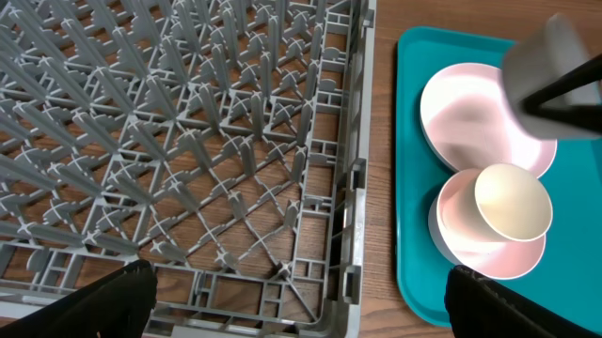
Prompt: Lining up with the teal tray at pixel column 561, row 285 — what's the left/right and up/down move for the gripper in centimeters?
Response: right by 30.3 and down by 20.5

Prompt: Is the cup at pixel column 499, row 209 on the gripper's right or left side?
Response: right

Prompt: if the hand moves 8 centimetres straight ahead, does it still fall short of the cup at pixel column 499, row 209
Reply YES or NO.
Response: YES

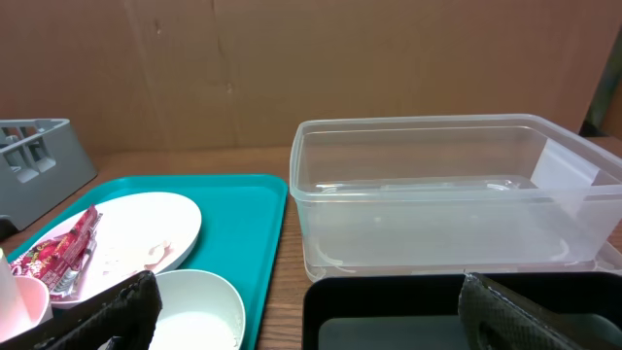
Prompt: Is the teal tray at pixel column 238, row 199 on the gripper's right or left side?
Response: left

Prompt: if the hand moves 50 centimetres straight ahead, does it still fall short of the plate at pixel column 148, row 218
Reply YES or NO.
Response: NO

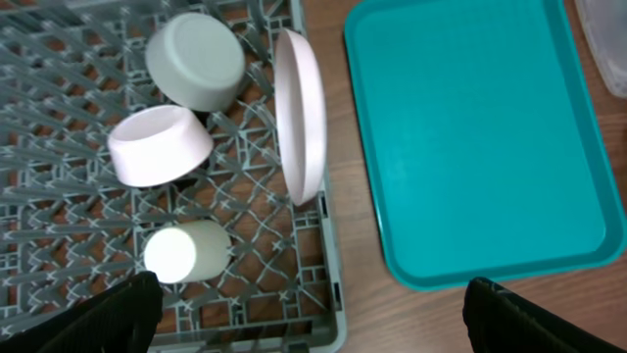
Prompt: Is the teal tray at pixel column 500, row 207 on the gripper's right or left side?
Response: right

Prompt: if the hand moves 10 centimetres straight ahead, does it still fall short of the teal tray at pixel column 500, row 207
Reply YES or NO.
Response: YES

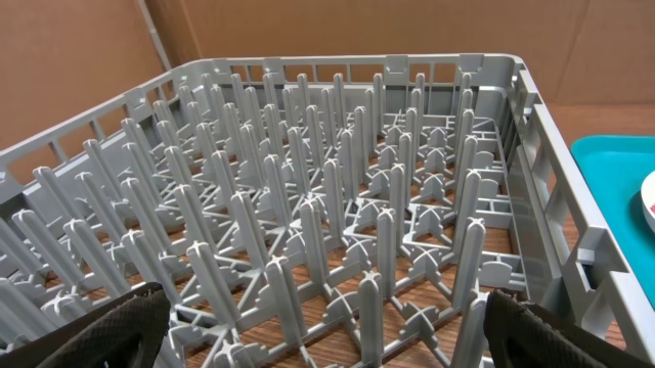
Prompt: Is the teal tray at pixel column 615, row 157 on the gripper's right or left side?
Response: right

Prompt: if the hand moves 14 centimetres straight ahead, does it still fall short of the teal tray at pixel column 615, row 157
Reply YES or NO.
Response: YES

